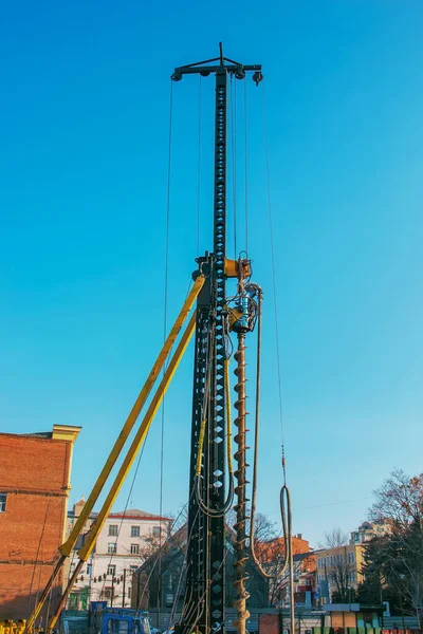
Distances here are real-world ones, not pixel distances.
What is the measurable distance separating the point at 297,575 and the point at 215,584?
2397 inches

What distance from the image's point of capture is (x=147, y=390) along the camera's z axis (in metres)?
17.1

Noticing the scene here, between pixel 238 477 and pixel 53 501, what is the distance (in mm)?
24348

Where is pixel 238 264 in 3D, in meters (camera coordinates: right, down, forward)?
(0.71, -1.39, 16.36)

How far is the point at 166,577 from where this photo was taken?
48.0 m

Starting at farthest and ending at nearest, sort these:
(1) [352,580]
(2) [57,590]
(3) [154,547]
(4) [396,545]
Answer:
(1) [352,580], (3) [154,547], (4) [396,545], (2) [57,590]

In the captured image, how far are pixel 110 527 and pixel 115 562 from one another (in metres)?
5.62

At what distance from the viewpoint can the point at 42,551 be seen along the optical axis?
32.2 meters

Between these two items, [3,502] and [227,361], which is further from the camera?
[3,502]

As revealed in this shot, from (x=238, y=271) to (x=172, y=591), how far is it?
39.5 metres

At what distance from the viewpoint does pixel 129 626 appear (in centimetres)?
2695

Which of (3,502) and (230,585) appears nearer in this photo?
(3,502)

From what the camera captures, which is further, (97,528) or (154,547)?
(154,547)

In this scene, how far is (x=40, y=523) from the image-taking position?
3275 cm

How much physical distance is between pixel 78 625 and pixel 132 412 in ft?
87.7

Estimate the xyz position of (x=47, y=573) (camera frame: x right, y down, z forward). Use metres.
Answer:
(-8.42, 13.14, 31.66)

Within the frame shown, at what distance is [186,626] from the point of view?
48.3ft

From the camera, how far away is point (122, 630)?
2675cm

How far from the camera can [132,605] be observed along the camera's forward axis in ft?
198

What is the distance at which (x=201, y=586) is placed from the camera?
14.9m

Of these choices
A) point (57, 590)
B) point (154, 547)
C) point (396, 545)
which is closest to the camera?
point (57, 590)

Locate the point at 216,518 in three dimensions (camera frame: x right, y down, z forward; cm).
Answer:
(12, 508, 1558)

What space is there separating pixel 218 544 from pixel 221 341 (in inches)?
202
